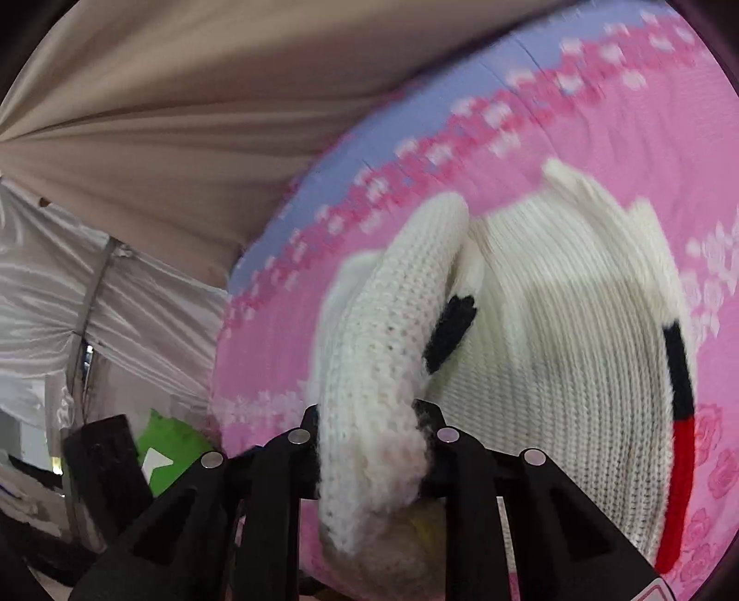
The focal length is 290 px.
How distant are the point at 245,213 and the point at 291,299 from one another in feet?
1.472

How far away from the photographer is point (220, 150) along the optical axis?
0.536m

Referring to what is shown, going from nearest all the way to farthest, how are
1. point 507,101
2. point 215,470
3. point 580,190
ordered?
point 215,470 < point 580,190 < point 507,101

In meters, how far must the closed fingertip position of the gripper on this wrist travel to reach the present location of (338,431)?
0.047

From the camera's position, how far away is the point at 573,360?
0.453 ft

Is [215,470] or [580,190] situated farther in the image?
[580,190]

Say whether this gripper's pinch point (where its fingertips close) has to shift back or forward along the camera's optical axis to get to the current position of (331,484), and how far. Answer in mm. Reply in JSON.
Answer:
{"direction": "back", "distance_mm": 57}

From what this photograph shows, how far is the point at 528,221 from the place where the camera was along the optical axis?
0.618 ft

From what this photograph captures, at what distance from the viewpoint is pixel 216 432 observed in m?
0.611

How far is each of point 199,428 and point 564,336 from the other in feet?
3.051

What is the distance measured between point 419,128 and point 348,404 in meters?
0.389

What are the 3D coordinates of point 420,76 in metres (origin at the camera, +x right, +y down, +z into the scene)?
(0.097, -0.429, 0.394)

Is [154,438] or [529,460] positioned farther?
[154,438]

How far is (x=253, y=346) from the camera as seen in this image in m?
0.545

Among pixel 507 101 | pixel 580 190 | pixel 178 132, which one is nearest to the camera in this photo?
pixel 580 190

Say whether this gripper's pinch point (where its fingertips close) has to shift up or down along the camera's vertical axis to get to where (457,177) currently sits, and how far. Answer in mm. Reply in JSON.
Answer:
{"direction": "up", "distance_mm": 174}

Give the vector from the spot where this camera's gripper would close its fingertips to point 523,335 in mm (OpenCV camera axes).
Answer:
(101, -20, 39)

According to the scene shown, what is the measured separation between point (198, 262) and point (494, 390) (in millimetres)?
894

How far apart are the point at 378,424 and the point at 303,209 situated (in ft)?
1.836

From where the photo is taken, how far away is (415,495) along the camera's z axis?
72mm

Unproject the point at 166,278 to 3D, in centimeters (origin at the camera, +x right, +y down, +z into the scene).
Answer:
(-63.4, -9.9, 74.3)

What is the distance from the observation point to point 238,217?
2.494ft

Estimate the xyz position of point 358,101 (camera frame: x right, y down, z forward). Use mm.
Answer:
(-20, -425, 475)

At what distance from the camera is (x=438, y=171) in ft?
0.961

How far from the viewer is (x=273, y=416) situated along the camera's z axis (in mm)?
399

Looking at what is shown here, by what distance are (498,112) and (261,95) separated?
0.436 metres

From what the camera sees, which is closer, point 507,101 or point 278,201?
point 507,101
